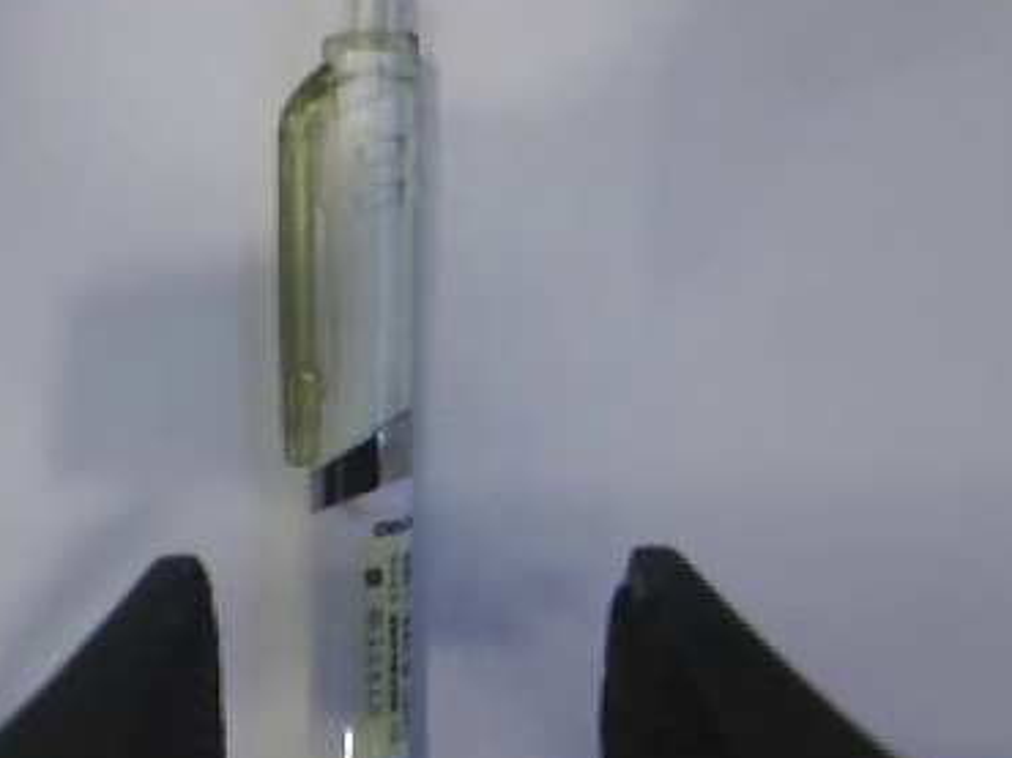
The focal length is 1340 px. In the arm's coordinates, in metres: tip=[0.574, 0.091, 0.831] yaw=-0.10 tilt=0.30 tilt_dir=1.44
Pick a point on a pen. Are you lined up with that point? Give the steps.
Pen: at (367, 502)
Spot straight below the gripper: (397, 506)
Error right in the picture ≈ -0.003 m
Error up in the picture ≈ 0.001 m
Picture right, in the arm's axes = (cos(yaw), sin(yaw)) = (cos(-0.10), sin(-0.10)) = (0.995, -0.100)
Picture up, in the arm's axes = (-sin(yaw), cos(yaw)) = (0.100, 0.995)
Move = error right × picture right + error up × picture up = -0.003 × (0.995, -0.100) + 0.001 × (0.100, 0.995) = (-0.003, 0.001) m
New position = tip + move = (0.574, 0.091) + (-0.003, 0.001) = (0.571, 0.092) m
Length of the move = √((-0.003)² + 0.001²) = 0.003 m
Lined up (within 0.02 m)? 0.003 < 0.02, so yes
